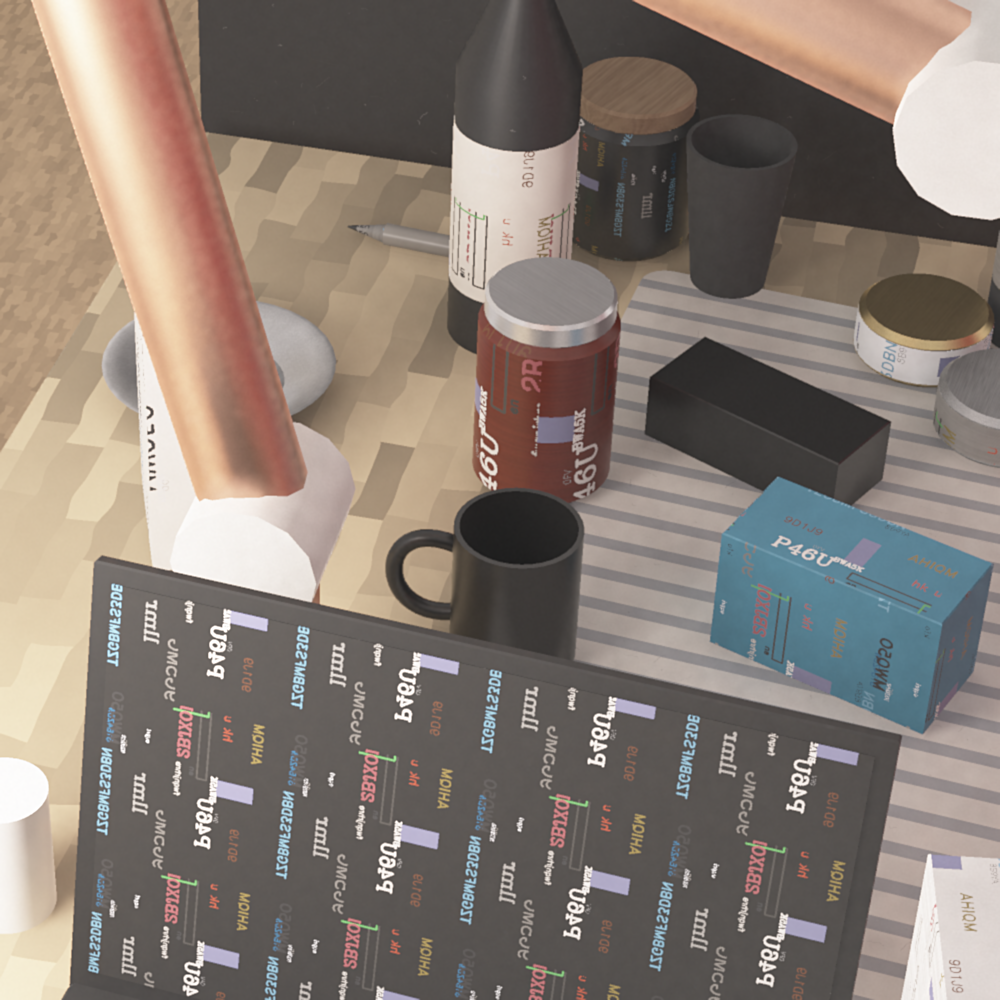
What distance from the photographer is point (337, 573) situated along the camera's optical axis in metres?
1.586

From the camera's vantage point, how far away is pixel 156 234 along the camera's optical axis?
1241mm

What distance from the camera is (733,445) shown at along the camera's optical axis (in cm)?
165.5

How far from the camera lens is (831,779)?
117.1cm

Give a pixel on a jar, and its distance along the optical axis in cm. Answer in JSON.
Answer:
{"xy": [546, 378], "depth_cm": 157.6}

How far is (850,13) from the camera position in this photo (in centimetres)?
111.4

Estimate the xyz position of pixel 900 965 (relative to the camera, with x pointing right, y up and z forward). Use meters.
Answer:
(0.194, -0.225, 1.360)

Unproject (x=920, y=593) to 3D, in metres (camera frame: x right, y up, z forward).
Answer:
(0.219, -0.049, 1.466)

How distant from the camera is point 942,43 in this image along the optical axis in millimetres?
1117

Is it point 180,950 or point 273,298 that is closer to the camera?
point 180,950

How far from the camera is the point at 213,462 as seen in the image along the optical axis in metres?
1.311

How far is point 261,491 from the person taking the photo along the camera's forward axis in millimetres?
1320

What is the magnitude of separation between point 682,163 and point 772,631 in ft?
1.386

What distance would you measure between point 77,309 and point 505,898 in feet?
7.134

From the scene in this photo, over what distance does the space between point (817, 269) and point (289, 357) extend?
1.203 ft

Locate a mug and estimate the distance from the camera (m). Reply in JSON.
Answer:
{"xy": [499, 588], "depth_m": 1.468}

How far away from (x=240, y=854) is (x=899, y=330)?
653mm

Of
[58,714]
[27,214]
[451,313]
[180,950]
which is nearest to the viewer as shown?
[180,950]

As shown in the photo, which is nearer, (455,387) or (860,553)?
(860,553)
